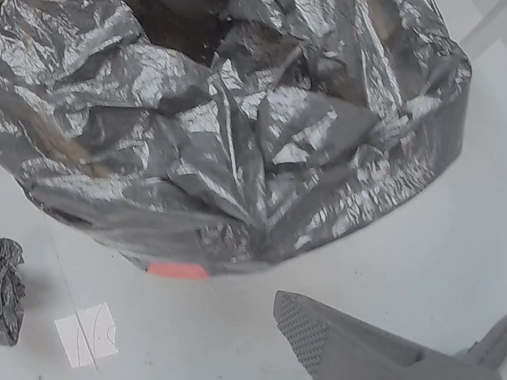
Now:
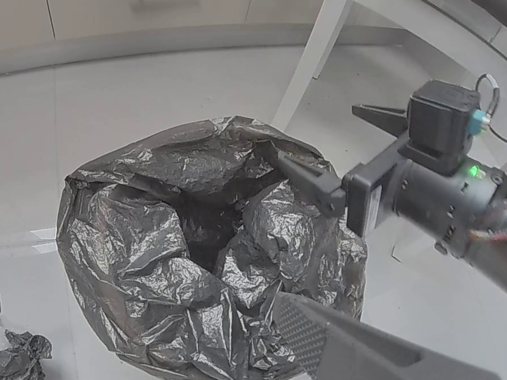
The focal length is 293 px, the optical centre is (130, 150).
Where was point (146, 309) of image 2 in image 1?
[88, 119]
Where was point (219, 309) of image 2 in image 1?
[210, 110]
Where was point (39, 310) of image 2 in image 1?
[11, 217]
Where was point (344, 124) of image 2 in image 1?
out of view
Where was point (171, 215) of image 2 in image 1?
[119, 8]
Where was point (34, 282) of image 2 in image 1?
[1, 186]
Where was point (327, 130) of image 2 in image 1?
out of view
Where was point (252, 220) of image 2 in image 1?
out of view
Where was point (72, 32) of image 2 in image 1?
out of view
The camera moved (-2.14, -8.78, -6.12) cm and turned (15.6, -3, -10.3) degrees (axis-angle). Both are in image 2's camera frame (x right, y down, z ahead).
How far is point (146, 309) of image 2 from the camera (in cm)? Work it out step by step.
Same point in image 1: (88, 119)
Lens distortion: too large to triangulate
Depth by eye ≈ 18.1 cm
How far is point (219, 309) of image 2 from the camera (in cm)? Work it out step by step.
Same point in image 1: (210, 110)
Lens distortion: too large to triangulate
Depth by eye ≈ 18.2 cm
